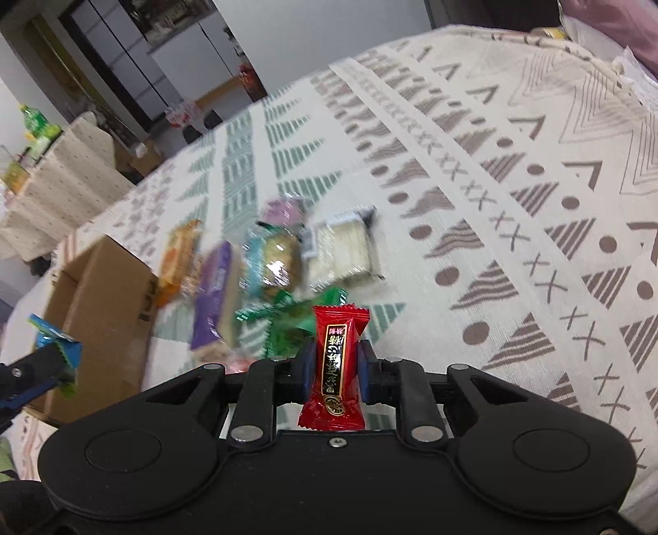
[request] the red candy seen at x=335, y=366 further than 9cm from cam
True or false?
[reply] True.
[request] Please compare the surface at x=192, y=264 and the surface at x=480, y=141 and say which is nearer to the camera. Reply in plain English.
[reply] Going with the surface at x=480, y=141.
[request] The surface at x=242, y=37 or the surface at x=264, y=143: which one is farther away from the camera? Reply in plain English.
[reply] That would be the surface at x=242, y=37.
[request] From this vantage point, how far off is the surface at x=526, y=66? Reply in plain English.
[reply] I'd estimate 26.4cm.
